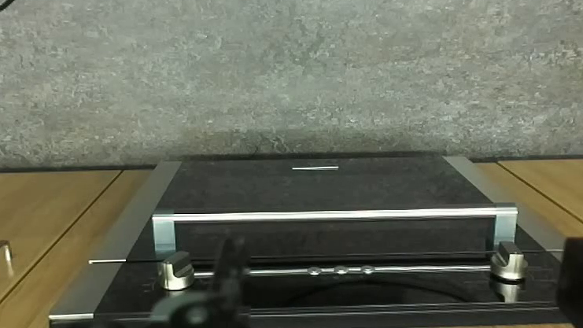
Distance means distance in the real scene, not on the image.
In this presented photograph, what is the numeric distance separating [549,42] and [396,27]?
0.33 m

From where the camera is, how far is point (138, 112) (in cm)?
128.9

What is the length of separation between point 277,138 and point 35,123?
54.6 cm

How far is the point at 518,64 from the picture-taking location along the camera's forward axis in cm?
124.5

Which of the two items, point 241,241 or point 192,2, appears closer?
point 241,241

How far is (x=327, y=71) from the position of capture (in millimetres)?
1256

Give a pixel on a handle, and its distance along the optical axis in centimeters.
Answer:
(335, 215), 71.6 centimeters

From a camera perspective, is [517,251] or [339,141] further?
[339,141]

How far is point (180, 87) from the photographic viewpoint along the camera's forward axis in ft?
4.17

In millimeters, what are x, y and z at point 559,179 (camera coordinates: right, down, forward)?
(491, 29, 1058)

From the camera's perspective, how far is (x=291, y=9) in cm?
122.3

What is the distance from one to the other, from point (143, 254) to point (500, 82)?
0.89m

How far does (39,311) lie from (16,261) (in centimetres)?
16.6

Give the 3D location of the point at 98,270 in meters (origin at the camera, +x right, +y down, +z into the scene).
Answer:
(-0.224, 0.124, 0.666)

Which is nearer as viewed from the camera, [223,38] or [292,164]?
[292,164]

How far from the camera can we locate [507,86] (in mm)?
1259

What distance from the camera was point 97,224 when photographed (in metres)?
0.89

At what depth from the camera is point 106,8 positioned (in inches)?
48.45
